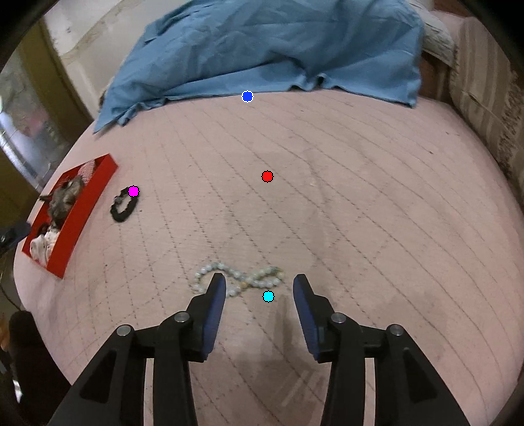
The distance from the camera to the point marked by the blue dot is 35.2 cm.
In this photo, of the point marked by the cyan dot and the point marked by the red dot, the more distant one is the point marked by the red dot.
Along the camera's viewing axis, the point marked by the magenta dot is 24.5 cm out.
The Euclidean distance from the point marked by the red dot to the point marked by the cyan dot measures 12.8 cm.
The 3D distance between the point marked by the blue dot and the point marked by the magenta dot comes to 28.7 cm.
